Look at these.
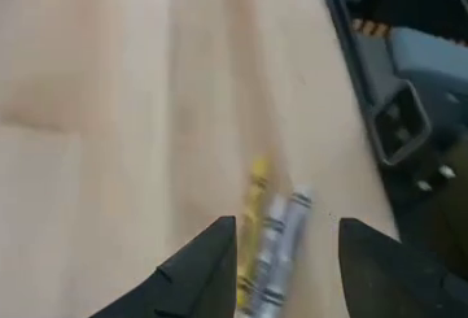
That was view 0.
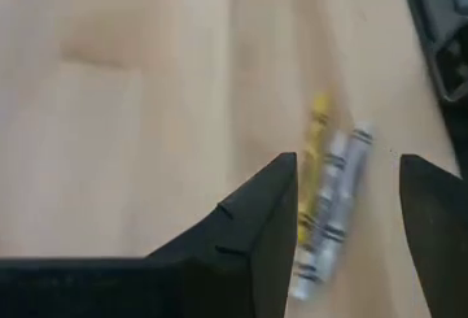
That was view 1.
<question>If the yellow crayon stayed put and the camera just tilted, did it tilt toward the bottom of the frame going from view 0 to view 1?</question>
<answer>yes</answer>
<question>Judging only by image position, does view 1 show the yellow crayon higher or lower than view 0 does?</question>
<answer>higher</answer>
